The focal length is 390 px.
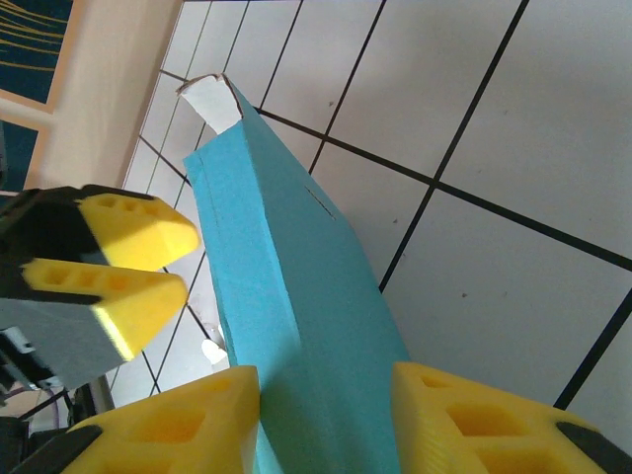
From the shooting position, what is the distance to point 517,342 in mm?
167

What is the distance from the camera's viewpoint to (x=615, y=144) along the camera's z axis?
0.153m

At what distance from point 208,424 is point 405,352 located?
14.6 cm

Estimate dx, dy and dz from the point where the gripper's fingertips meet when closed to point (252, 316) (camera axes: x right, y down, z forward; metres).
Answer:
(-0.019, -0.015, 0.009)

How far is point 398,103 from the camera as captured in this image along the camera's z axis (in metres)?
0.236

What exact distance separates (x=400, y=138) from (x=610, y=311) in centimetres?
13.6

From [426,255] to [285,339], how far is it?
5.10 inches

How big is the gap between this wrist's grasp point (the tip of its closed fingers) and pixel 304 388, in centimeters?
0.6

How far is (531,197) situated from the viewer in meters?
0.173

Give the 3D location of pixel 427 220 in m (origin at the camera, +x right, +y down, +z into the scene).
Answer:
(0.060, -0.011, 0.209)

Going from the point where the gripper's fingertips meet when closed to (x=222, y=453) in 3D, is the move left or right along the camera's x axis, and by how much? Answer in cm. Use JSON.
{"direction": "left", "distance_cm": 1.7}

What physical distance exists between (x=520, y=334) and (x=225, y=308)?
0.130 meters

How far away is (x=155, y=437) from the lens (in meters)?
0.071

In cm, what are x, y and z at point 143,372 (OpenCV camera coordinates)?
(-19.5, 14.9, 43.9)

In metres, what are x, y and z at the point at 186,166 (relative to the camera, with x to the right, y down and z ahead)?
(-0.044, -0.025, 0.132)

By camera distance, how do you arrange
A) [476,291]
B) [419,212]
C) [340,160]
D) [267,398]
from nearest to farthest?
[267,398] < [476,291] < [419,212] < [340,160]

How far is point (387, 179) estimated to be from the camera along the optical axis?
0.232m

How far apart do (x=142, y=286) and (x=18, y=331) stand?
50 millimetres

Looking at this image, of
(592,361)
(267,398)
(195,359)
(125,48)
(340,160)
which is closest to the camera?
(267,398)

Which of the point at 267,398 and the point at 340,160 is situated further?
the point at 340,160

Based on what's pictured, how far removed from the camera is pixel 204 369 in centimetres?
34.6

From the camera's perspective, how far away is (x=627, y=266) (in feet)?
0.474

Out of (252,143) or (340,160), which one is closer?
(252,143)

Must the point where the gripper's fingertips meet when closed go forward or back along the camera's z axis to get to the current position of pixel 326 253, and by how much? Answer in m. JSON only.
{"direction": "forward", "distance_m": 0.055}

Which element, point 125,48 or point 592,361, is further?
point 125,48

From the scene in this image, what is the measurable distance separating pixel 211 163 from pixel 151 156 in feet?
1.496

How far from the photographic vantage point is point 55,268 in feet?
0.540
